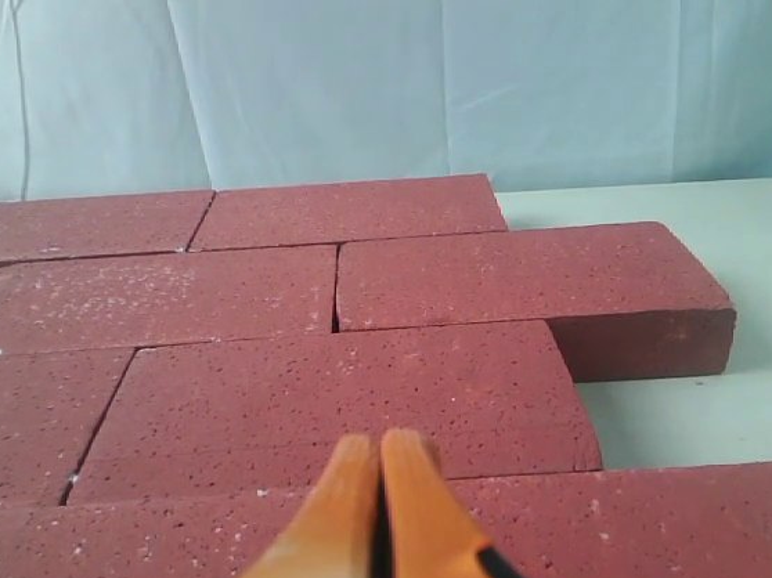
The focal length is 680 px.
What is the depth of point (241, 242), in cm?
50.4
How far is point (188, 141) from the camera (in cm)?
68.1
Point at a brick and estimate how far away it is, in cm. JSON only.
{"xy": [630, 303], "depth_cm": 40.2}
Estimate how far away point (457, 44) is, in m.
0.63
